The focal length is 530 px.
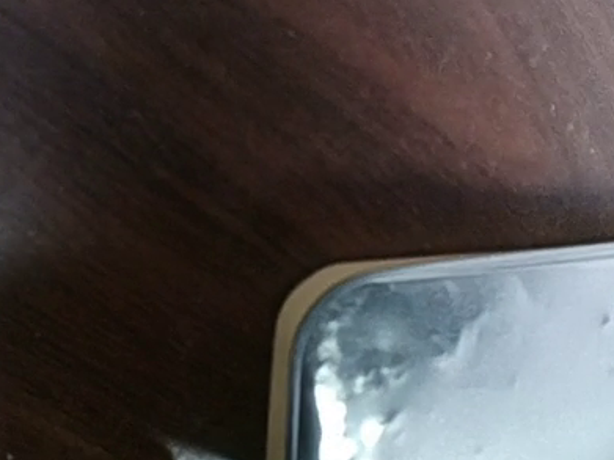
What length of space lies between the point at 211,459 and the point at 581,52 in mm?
115

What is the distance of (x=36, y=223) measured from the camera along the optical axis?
72 mm

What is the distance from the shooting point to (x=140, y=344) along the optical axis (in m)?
0.082

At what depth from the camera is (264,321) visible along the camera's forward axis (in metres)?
0.089

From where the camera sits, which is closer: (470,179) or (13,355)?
(13,355)

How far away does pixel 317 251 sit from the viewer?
0.295ft

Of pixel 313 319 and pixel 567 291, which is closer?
pixel 313 319

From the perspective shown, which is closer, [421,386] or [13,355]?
[13,355]

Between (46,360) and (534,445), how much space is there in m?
0.119

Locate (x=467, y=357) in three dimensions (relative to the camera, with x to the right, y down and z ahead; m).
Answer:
(0.033, 0.026, 0.104)

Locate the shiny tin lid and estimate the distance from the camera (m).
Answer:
(517, 383), 0.113 m

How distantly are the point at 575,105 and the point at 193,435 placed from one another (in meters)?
0.104

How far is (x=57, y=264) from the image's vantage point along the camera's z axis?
7.4 centimetres

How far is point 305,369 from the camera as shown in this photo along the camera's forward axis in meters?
0.090

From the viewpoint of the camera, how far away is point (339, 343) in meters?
0.091

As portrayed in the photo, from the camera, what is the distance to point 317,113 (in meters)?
0.084

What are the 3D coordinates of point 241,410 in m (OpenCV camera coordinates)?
(-0.012, 0.033, 0.092)
